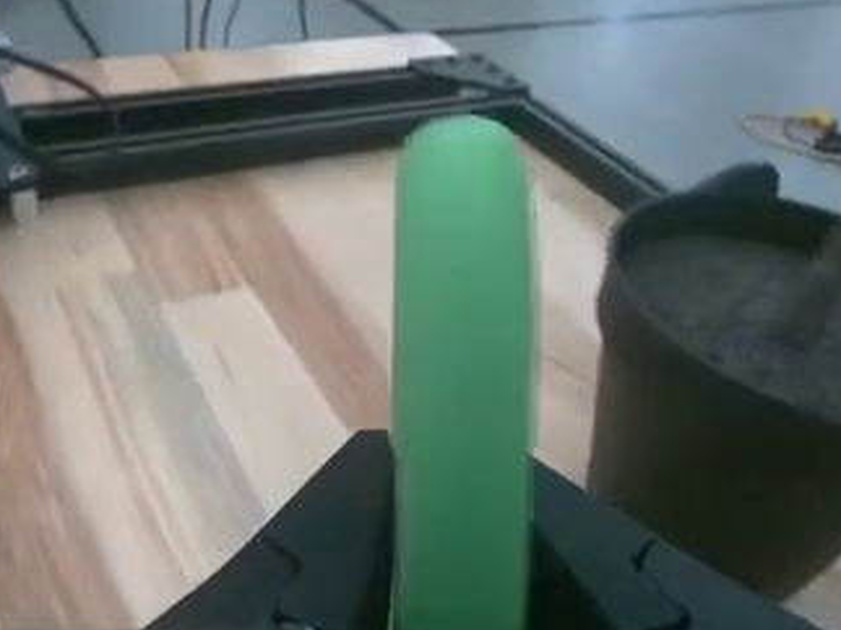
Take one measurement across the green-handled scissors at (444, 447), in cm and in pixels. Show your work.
Physical size: about 1.2 cm
Edges: (391, 447), (531, 448)
Size in the image = sqrt((531 - 391)^2 + (448 - 447)^2) = 140 px
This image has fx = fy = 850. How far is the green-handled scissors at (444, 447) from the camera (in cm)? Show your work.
Distance = focal length * physical size / size in the image = 850 * 1.2 / 140 = 7.3 cm
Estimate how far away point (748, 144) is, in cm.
282.2
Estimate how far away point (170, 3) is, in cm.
322.6
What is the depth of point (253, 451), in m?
0.310
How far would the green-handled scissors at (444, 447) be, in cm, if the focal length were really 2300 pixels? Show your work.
Distance = focal length * physical size / size in the image = 2300 * 1.2 / 140 = 19.7 cm
